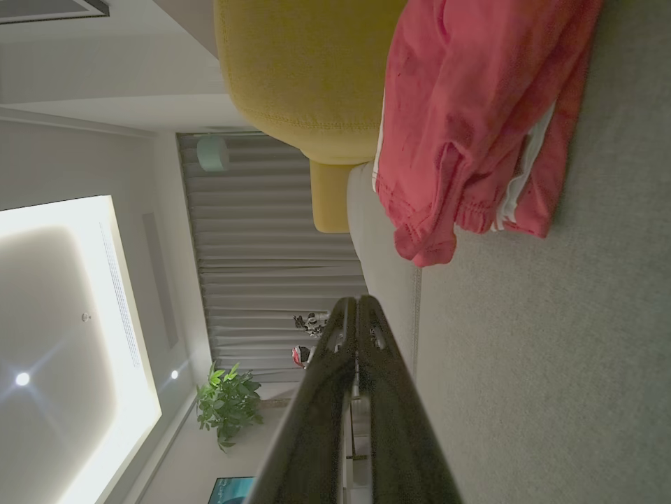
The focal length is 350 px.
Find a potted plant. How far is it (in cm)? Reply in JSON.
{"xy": [228, 402], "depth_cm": 357.1}
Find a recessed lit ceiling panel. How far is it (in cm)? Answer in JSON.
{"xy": [25, 301], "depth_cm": 202.7}
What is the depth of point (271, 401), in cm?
375.6
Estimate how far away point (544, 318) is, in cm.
18.7
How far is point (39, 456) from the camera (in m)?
2.049
